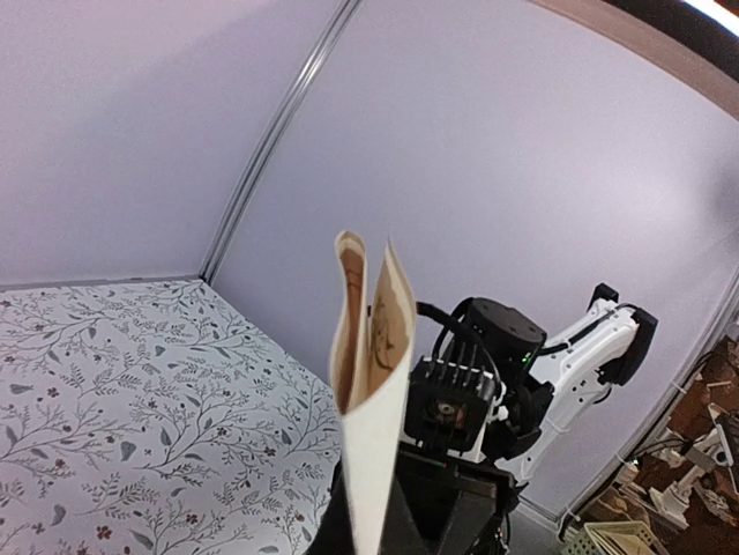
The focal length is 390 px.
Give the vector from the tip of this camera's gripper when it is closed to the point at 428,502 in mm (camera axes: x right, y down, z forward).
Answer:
(33, 70, 90)

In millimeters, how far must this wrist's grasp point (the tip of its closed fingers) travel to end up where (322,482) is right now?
497

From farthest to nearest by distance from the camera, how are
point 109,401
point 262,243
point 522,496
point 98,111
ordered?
point 262,243 > point 522,496 > point 98,111 > point 109,401

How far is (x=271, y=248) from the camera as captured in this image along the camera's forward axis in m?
0.899

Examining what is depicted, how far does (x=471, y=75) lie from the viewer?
72.5cm

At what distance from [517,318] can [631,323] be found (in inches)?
9.44

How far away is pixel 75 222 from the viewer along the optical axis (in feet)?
1.805

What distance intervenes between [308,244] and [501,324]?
0.655 meters

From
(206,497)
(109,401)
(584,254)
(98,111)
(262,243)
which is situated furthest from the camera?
(262,243)

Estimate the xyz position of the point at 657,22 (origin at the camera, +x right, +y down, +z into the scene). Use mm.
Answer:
(1419, -1214, 1283)

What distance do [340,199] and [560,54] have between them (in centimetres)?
56.7

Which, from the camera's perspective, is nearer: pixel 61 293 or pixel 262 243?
pixel 61 293

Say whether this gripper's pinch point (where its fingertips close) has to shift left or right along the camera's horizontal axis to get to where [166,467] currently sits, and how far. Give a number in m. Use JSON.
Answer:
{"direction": "left", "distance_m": 0.240}

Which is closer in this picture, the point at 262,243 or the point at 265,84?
the point at 265,84

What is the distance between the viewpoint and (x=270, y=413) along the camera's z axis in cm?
60.4

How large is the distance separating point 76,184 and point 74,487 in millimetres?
465

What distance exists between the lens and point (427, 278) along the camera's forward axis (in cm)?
77.1

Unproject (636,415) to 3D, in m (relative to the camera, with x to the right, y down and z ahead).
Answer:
(0.537, 0.284, 0.620)

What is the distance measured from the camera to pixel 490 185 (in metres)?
0.723

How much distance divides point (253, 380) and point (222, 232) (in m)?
0.422

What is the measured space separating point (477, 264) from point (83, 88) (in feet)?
2.450

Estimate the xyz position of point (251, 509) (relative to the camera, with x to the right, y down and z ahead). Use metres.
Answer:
(-0.140, 0.289, 0.408)

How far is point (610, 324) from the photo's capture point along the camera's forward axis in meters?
0.398

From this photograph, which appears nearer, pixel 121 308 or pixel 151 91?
pixel 151 91

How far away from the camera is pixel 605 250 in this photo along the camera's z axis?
646 millimetres

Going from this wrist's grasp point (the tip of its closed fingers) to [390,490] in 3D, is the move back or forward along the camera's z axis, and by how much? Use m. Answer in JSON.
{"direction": "back", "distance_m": 0.020}

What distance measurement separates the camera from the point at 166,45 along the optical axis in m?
0.521
